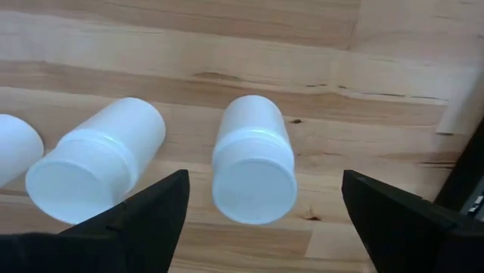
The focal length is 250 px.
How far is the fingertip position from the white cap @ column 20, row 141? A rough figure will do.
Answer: 0.16 metres
